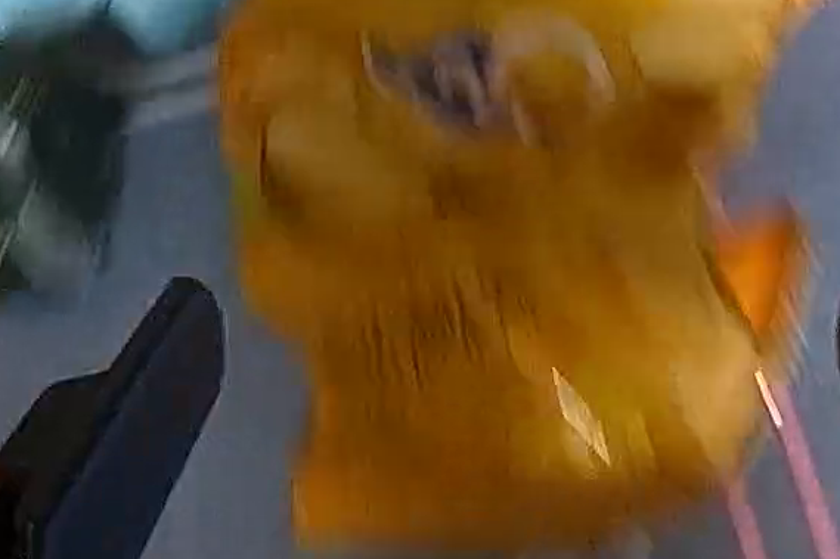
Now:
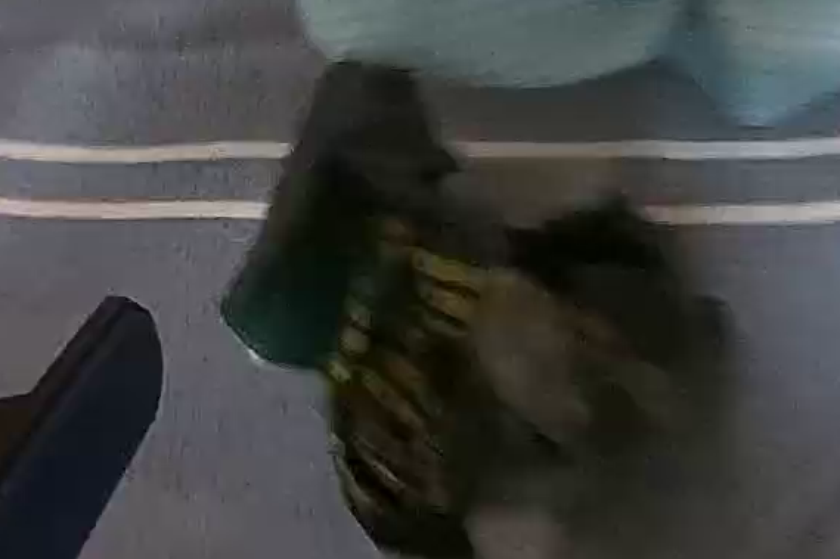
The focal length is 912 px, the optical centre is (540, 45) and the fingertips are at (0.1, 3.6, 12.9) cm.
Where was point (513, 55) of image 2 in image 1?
[11, 37]
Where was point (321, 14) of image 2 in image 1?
out of view
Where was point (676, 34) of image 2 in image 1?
[106, 3]
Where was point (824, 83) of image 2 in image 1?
[202, 10]
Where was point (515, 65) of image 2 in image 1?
[14, 42]
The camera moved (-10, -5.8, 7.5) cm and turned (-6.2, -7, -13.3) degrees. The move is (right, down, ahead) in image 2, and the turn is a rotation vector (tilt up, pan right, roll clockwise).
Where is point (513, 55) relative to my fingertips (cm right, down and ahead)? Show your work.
In image 1: (11, 37)
Lens distortion: too large to triangulate
Estimated depth ≈ 14.6 cm
Right of the camera = (x − centre x) × depth ÷ focal length = (513 − 540) × 14.6 ÷ 912 = -0.4 cm
Down from the camera = (y − centre y) × depth ÷ focal length = (55 − 45) × 14.6 ÷ 912 = 0.2 cm
From the fingertips = (right, down, depth) − fingertips = (-0.4, 0.2, 14.6) − (0.1, 3.6, 12.9) = (-0.5, -3.4, 1.7) cm
Between the fingers? no
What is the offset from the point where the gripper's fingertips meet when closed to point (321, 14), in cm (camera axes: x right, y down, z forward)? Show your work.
In image 1: out of view, so can't triangulate
Estimated depth ≈ 14.0 cm
Right of the camera = (x − centre x) × depth ÷ focal length = (321 − 540) × 14.0 ÷ 912 = -3.4 cm
Down from the camera = (y − centre y) × depth ÷ focal length = (14 − 45) × 14.0 ÷ 912 = -0.5 cm
From the fingertips = (right, down, depth) − fingertips = (-3.4, -0.5, 14.0) − (0.1, 3.6, 12.9) = (-3.5, -4.1, 1.1) cm
Between the fingers? no
